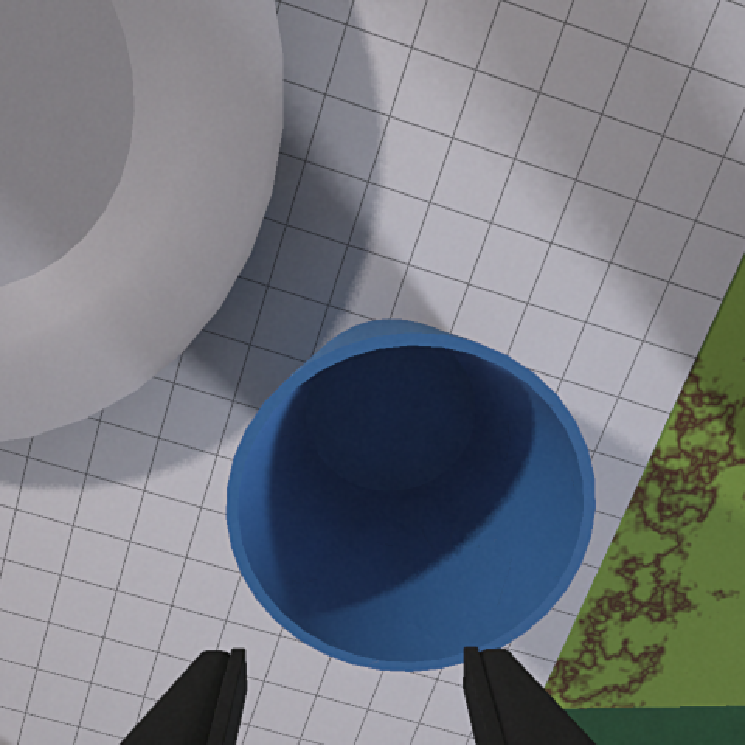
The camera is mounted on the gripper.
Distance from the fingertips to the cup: 6.3 in.
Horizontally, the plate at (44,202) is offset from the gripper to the left.
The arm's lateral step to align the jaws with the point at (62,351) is 3.6 in to the left.
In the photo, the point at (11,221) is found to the left of the gripper.
